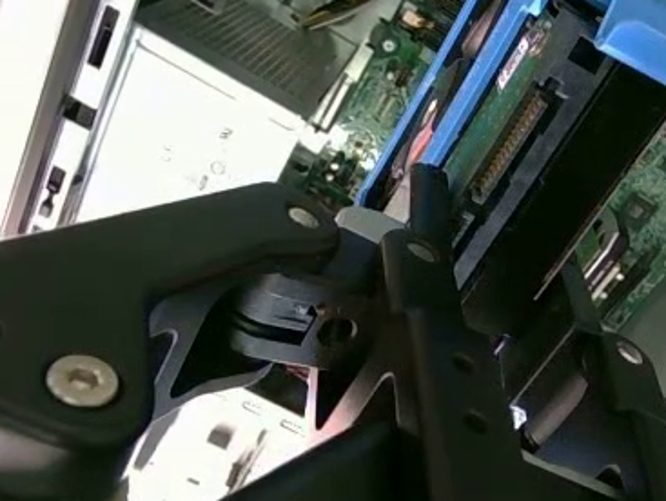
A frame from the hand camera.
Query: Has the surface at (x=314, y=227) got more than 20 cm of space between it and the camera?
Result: No
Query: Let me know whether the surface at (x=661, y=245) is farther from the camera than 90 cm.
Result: No
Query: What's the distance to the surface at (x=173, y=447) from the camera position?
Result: 62.3 cm
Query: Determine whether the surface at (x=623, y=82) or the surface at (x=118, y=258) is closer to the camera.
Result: The surface at (x=118, y=258)
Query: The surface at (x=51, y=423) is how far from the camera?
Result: 6.6 cm
